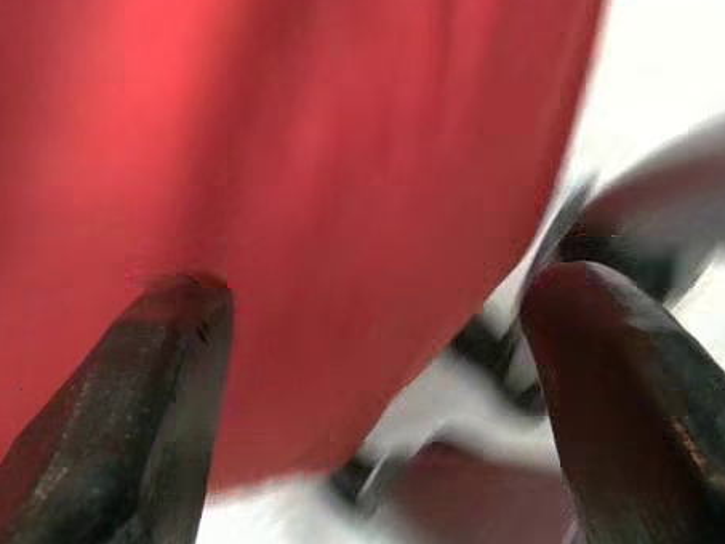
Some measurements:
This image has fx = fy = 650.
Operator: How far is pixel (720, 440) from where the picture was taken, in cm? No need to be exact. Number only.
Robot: 6
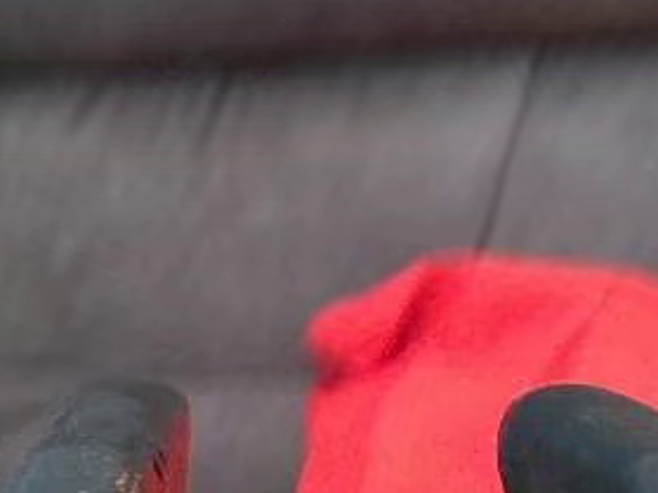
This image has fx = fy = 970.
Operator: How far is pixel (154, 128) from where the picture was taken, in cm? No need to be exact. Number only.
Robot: 57
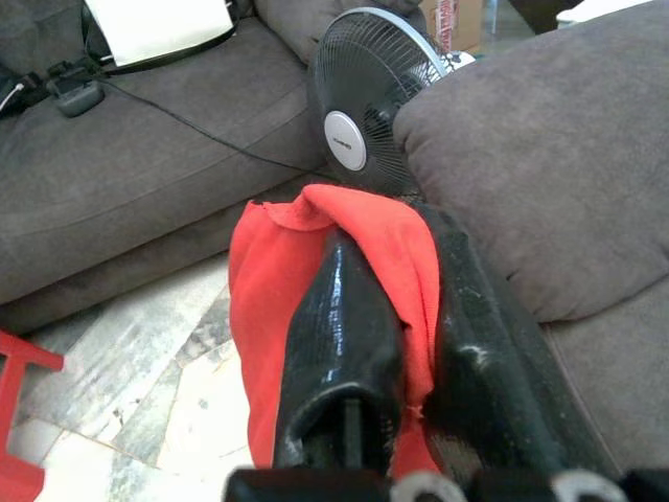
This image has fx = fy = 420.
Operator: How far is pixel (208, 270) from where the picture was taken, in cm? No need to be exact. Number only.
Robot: 108
